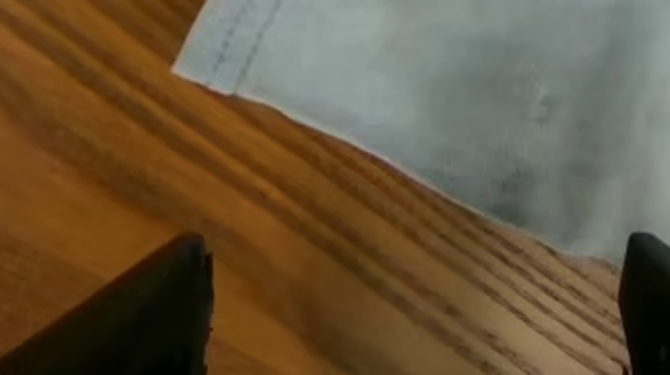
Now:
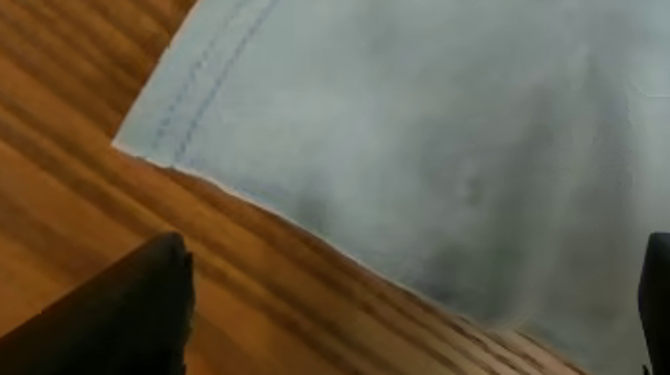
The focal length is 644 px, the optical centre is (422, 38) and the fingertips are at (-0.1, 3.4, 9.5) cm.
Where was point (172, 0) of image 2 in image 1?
out of view
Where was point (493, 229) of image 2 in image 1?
[568, 149]
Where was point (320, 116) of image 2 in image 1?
[383, 36]
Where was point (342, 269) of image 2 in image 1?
[400, 192]
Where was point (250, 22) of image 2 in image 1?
out of view
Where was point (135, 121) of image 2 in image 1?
[194, 45]
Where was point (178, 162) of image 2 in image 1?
[240, 88]
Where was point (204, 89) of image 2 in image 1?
[263, 11]
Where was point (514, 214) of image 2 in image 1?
[591, 132]
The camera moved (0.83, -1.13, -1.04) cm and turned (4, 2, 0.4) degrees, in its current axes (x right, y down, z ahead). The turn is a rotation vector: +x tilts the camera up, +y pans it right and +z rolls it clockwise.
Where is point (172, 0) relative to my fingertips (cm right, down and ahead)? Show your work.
Match in image 1: out of view, so can't triangulate
Depth ≈ 15.5 cm
Right of the camera = (x − centre x) × depth ÷ focal length = (172 − 422) × 15.5 ÷ 644 = -6.0 cm
Down from the camera = (y − centre y) × depth ÷ focal length = (0 − 38) × 15.5 ÷ 644 = -0.9 cm
Offset = (right, down, depth) − fingertips = (-6.0, -0.9, 15.5) − (-0.1, 3.4, 9.5) = (-5.9, -4.3, 6.0) cm
Would the fingertips close on that exact spot? no
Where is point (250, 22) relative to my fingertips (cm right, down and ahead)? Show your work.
Match in image 1: out of view, so can't triangulate
Depth ≈ 15.9 cm
Right of the camera = (x − centre x) × depth ÷ focal length = (250 − 422) × 15.9 ÷ 644 = -4.2 cm
Down from the camera = (y − centre y) × depth ÷ focal length = (22 − 38) × 15.9 ÷ 644 = -0.4 cm
Offset = (right, down, depth) − fingertips = (-4.2, -0.4, 15.9) − (-0.1, 3.4, 9.5) = (-4.1, -3.8, 6.4) cm
Would the fingertips close on that exact spot? no
